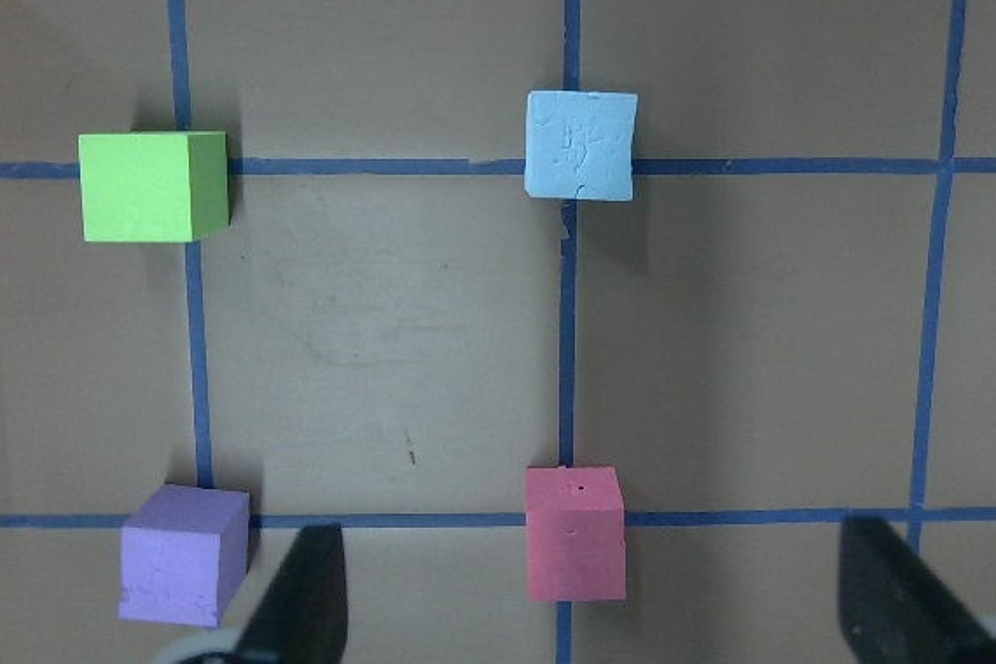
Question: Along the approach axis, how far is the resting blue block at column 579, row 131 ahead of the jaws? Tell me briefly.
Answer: About 302 mm, forward only.

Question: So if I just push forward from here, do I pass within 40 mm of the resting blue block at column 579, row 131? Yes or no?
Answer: no

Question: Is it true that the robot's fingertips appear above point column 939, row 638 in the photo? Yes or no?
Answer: Yes.

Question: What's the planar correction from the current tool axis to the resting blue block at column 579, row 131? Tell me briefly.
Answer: Go 16 mm to the right and 88 mm up.

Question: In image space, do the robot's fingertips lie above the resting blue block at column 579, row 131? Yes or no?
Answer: No.

